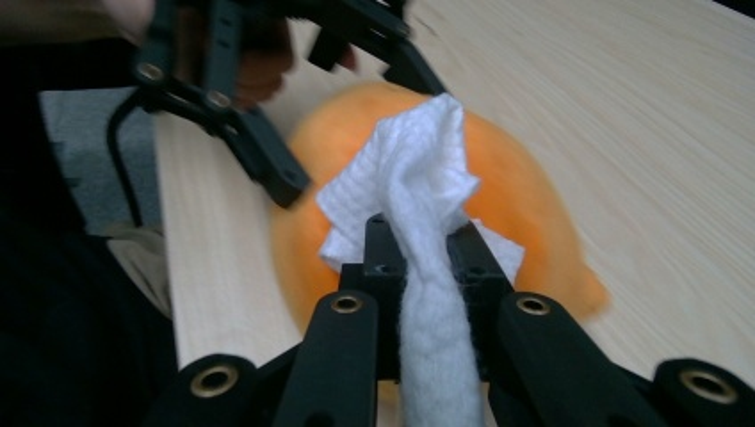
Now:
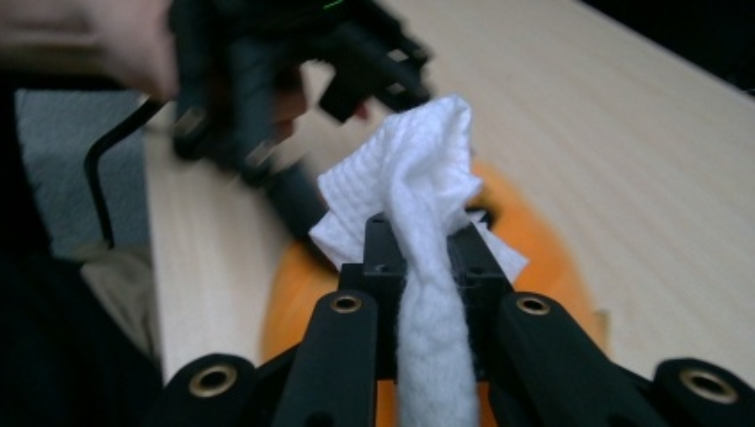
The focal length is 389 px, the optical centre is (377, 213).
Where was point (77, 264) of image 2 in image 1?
[104, 237]
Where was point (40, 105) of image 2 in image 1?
[75, 105]
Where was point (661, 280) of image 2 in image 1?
[674, 225]
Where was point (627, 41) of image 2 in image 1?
out of view
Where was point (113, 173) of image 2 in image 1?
[143, 168]
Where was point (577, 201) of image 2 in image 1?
[586, 151]
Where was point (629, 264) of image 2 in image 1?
[639, 210]
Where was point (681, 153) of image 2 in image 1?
[704, 97]
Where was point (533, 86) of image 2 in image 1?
[542, 39]
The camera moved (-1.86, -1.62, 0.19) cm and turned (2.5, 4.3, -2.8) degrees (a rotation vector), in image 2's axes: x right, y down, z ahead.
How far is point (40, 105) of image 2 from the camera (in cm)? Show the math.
Match in image 1: (75, 105)
Lens distortion: small
Without the rotation = (75, 105) rotated by (-2.5, -4.3, 2.8) degrees = (35, 101)
Parallax in x = 35 - 40 = -5 px, too small to triangulate
Depth by eye ≈ 129.9 cm
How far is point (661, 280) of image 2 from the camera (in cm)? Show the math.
Match in image 1: (674, 225)
Lens distortion: small
Without the rotation = (674, 225) rotated by (-2.5, -4.3, 2.8) degrees = (630, 254)
Parallax in x = 630 - 661 = -31 px
Pixels from centre = 630 - 377 = 253 px
Depth = (focal length × move right - pixels from centre × move ahead) / parallax = (389 × (-1.86) - 253 × 0.19) / (-31) = (-723.54 - 48.07) / (-31) = -771.61 / (-31) = 24.9 cm
